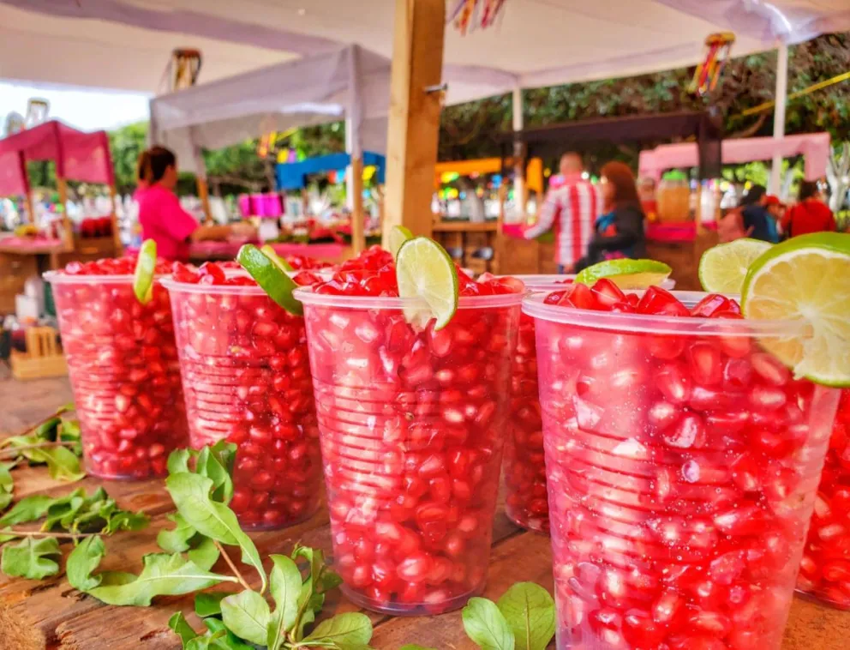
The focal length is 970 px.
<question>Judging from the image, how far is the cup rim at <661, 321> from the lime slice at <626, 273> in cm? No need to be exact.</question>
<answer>6</answer>
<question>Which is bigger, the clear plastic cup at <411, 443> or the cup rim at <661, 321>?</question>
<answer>clear plastic cup</answer>
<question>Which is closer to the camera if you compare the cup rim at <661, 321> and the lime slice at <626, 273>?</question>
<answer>cup rim</answer>
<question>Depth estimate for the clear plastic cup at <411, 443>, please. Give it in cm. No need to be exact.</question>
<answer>39</answer>
